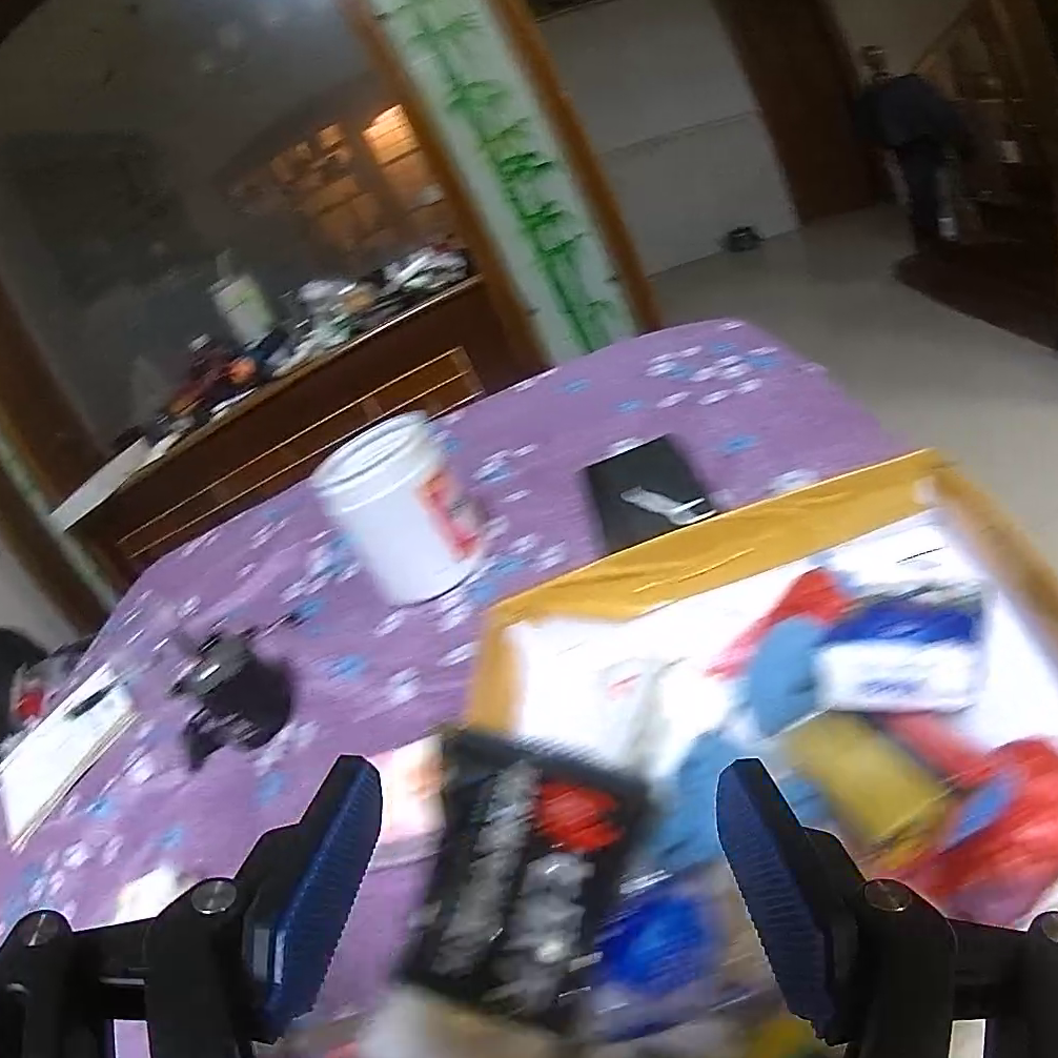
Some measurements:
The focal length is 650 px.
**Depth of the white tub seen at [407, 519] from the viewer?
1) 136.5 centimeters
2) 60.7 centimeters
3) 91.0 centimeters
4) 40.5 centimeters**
4

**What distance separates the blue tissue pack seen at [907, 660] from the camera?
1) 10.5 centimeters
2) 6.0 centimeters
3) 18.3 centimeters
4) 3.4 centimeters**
3

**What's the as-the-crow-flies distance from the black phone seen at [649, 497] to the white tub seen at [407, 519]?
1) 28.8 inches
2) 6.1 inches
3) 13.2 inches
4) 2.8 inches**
2

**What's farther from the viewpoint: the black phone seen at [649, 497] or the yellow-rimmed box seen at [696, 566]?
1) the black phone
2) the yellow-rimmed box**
1

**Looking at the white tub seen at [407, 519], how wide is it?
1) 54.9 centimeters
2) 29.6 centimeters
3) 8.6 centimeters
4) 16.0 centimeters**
3

